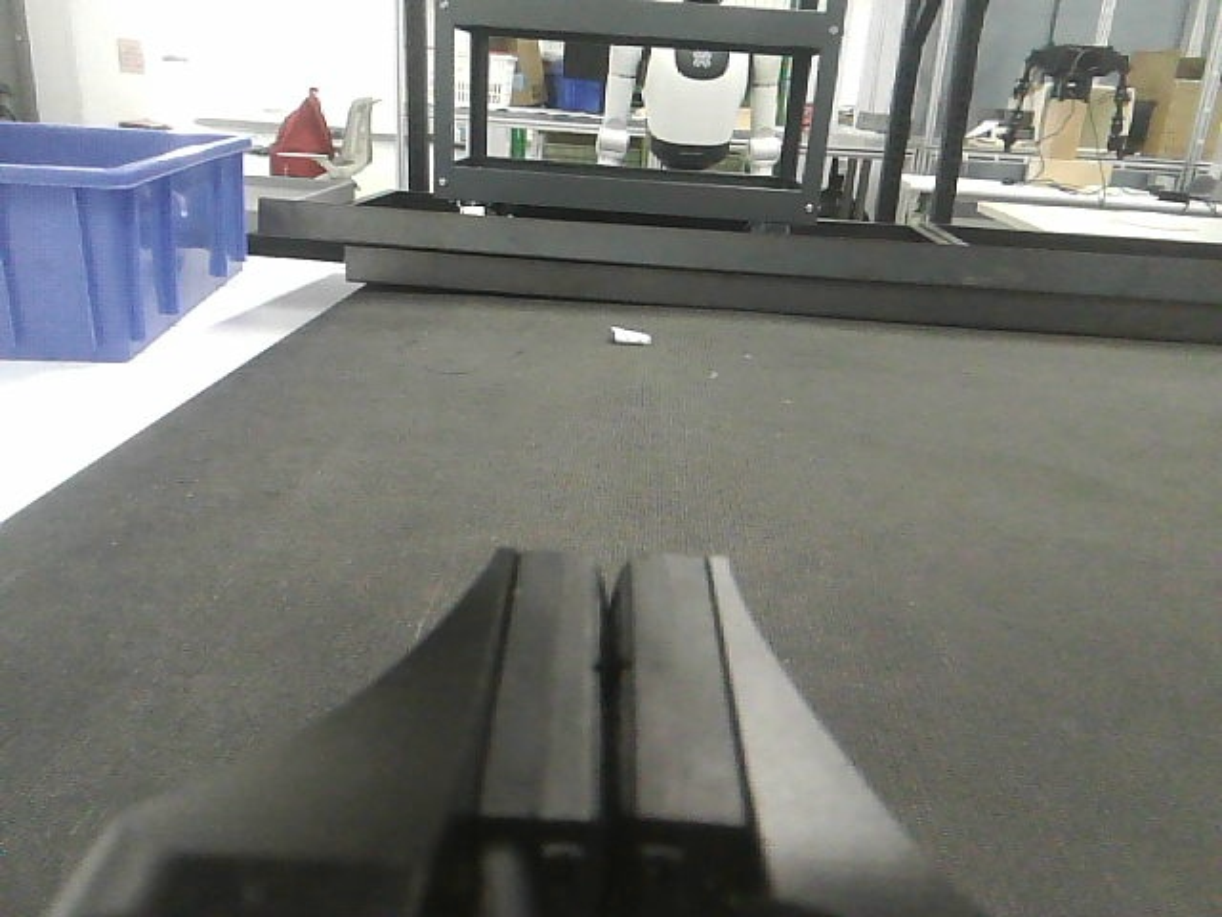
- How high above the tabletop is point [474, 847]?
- Its height is 0.161 m.
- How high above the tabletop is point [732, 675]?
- It's 0.161 m up.
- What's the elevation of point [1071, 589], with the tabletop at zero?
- It's 0.000 m up.
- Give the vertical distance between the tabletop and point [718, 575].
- Its height is 0.161 m.
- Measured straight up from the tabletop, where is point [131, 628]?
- It's 0.000 m up.
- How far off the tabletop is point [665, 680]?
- It's 0.161 m up.
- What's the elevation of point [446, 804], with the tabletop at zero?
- It's 0.165 m up.
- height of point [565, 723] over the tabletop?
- Its height is 0.162 m.
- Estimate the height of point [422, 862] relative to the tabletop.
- It's 0.167 m up.
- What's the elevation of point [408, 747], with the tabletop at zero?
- Its height is 0.163 m.
